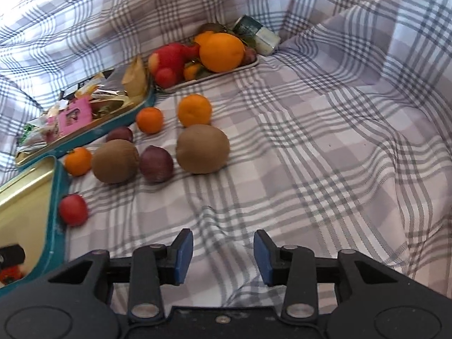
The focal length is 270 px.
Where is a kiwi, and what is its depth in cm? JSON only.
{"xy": [202, 147], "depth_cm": 24.8}
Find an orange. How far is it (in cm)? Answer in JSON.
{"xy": [195, 108], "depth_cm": 31.6}
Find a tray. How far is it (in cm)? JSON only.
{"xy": [19, 212], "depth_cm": 30.7}
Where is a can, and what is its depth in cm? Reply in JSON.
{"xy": [246, 27], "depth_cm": 46.9}
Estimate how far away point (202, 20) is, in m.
0.481
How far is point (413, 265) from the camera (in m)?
0.167
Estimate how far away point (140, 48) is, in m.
0.508
